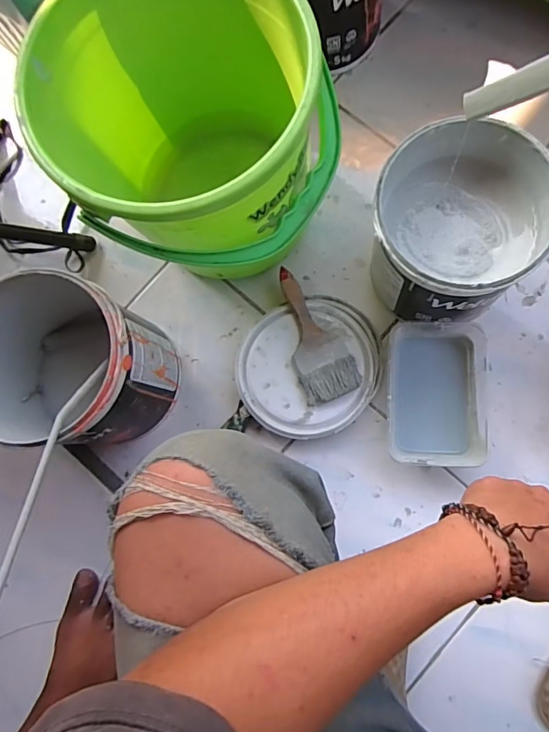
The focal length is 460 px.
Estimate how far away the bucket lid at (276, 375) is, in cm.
58.8
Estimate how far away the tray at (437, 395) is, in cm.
57.4
